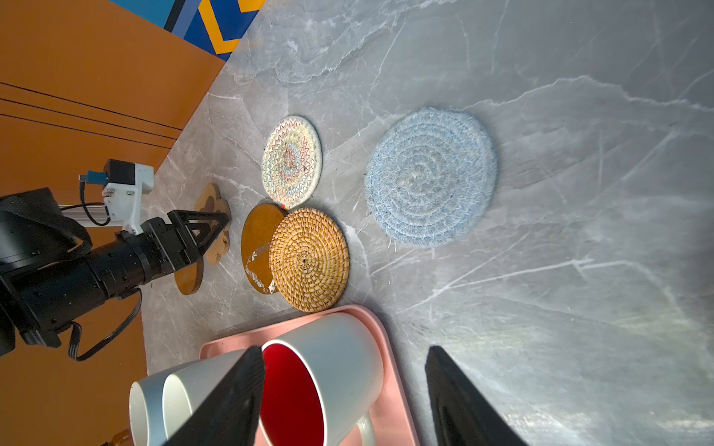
Operator: how should the end effector move to reach the blue-grey coaster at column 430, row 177, relative to itself
Answer in a sentence.
Robot: To touch the blue-grey coaster, the robot must shift its gripper 0.069 m to the right, 0.023 m up and 0.131 m forward.
